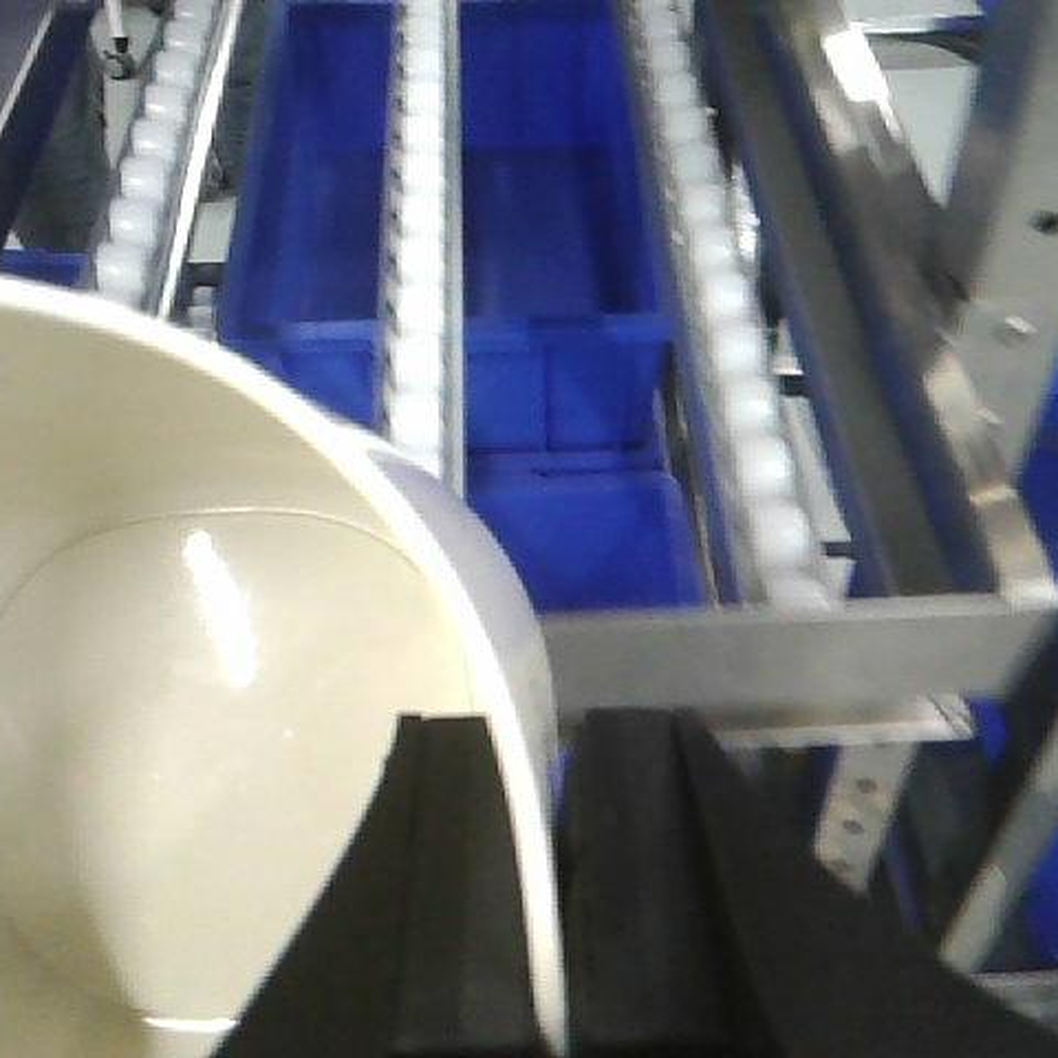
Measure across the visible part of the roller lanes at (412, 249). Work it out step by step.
Real span ≈ 3.8 cm
Opposite edges: (386, 249), (461, 249)
Span in pixels = 461 - 386 = 75 px
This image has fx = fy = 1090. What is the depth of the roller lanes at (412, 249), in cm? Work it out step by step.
Depth = focal length · real span / span in pixels = 1090 · 3.8 / 75 = 55.2 cm
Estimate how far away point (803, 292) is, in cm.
56.3
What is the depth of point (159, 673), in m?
0.175
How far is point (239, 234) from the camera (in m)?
0.877
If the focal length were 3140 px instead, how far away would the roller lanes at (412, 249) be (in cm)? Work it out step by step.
Depth = focal length · real span / span in pixels = 3140 · 3.8 / 75 = 159.1 cm
